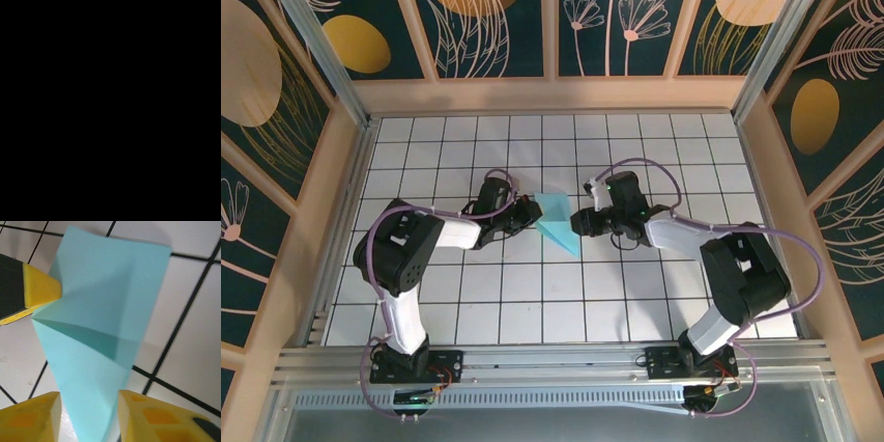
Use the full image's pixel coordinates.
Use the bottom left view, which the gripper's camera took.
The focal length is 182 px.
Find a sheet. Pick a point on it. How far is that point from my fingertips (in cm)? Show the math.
Where the fingertips would meet: at (88, 400), depth ≈ 9.3 cm
Sheet: at (107, 299), depth ≈ 17.3 cm
Ahead = object depth - fingertip depth = 17.3 - 9.3 = 8.0 cm
Right of the fingertips ≈ 2.0 cm
Down from the fingertips ≈ -6.7 cm
Straight-line distance = sqrt(ahead^2 + right^2 + down^2) = sqrt(8.0^2 + 2.0^2 + (-6.7)^2) = 10.6 cm
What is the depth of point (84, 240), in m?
0.200
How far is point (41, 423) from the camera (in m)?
0.062
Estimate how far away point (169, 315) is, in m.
0.144
